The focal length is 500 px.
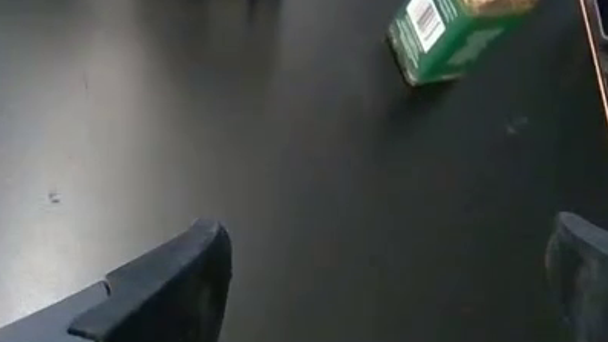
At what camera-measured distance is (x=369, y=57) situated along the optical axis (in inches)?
11.54

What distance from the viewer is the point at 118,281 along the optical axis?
0.076 meters

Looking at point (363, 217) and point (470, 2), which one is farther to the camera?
point (363, 217)

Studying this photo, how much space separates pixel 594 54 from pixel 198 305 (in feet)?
1.164

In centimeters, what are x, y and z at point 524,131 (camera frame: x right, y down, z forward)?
(14.0, -2.5, 30.2)

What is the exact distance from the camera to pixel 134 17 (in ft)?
0.873

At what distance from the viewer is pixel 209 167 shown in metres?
0.249

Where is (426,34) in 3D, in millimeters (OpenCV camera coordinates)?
(67, -74, 262)

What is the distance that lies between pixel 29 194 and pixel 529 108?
0.283 meters

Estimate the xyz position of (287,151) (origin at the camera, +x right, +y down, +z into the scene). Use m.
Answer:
(-0.008, -0.011, 0.261)

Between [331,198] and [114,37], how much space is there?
0.456ft

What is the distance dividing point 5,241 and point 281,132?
132mm

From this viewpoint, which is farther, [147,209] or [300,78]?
[300,78]

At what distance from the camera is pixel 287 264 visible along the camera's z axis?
0.794ft

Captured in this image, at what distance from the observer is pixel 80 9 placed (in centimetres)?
26.1

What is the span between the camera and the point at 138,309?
69 millimetres

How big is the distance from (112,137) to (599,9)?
0.337 m

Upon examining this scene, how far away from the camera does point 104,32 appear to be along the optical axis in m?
0.260

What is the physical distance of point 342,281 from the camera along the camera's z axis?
24.6cm

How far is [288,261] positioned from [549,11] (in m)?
0.264

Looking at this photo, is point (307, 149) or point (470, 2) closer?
point (470, 2)
